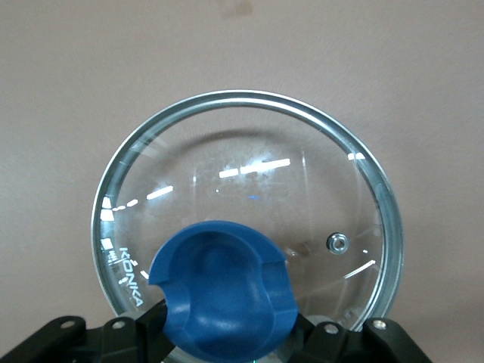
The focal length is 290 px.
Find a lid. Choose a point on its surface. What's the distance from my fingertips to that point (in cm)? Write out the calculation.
Where the fingertips would meet: pixel (225, 295), depth ≈ 16.4 cm
Lid: pixel (254, 159), depth ≈ 18.3 cm
Forward = object depth − fingertip depth = 18.3 − 16.4 = 1.9 cm
Right of the fingertips ≈ 1.7 cm
Down from the fingertips ≈ -7.8 cm
Distance = √(forward² + right² + down²) = √(1.9² + 1.7² + (-7.8)²) = 8.2 cm
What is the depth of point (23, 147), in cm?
20.5
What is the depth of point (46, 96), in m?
0.20
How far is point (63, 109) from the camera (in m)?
0.20
